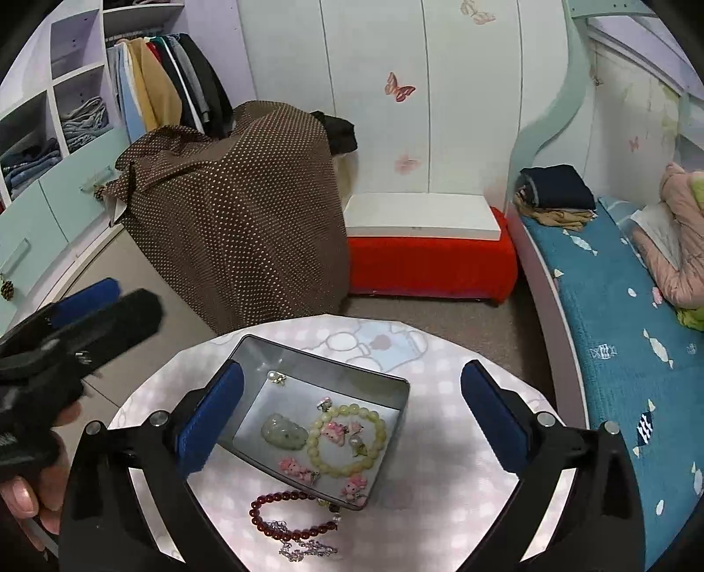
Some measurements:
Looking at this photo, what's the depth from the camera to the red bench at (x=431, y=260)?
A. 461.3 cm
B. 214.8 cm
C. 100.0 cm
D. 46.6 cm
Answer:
C
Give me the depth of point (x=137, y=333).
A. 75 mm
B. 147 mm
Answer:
A
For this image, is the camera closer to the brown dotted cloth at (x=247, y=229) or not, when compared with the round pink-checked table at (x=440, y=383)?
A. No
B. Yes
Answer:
A
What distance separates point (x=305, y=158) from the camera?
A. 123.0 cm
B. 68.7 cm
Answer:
B
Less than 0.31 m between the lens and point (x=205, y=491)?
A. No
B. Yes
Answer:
B
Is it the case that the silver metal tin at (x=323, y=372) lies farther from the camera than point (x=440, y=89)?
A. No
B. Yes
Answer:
A
